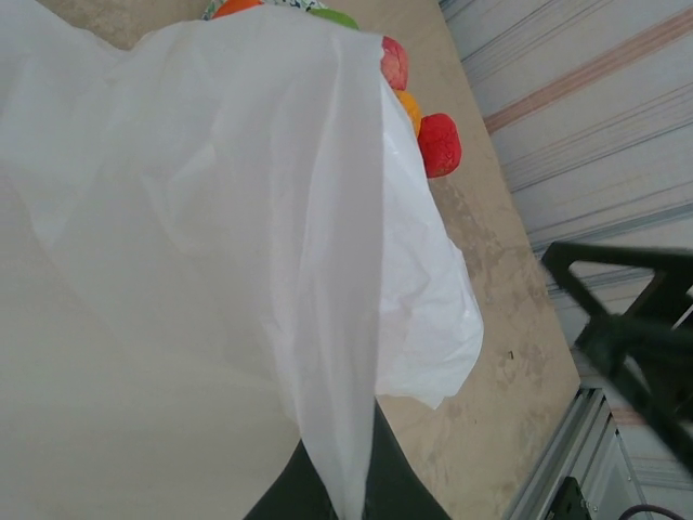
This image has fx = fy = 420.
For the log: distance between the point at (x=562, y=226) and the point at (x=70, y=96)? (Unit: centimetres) 66.5 cm
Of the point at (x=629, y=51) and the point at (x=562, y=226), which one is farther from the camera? the point at (x=562, y=226)
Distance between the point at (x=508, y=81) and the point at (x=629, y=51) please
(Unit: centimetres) 16.2 cm
